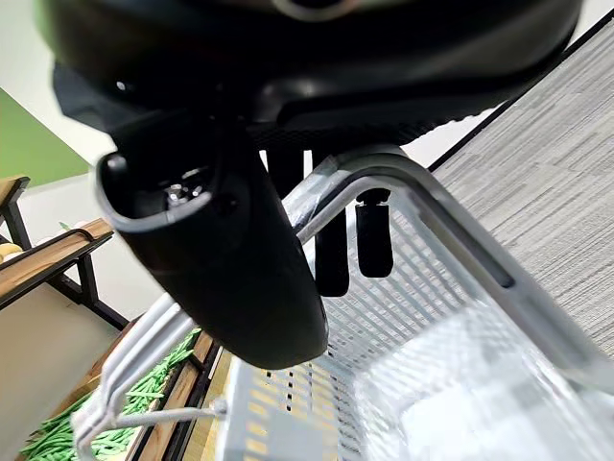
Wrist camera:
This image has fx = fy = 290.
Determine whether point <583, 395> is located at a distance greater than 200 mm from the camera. no
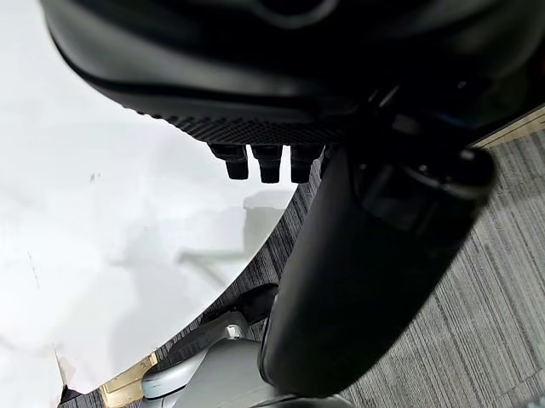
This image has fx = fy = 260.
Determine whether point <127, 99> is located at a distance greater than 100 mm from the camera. no
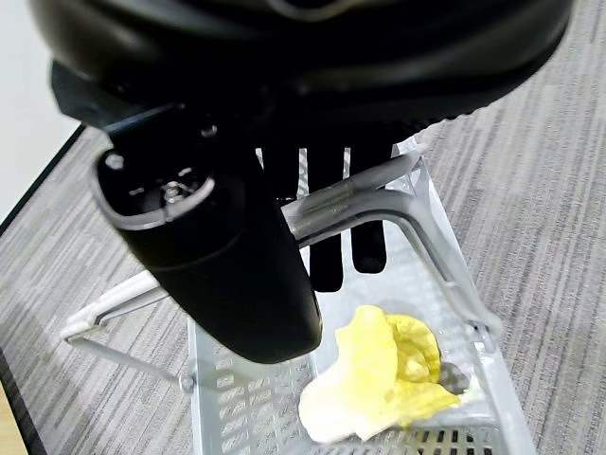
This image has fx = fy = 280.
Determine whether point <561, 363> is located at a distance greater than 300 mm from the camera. yes
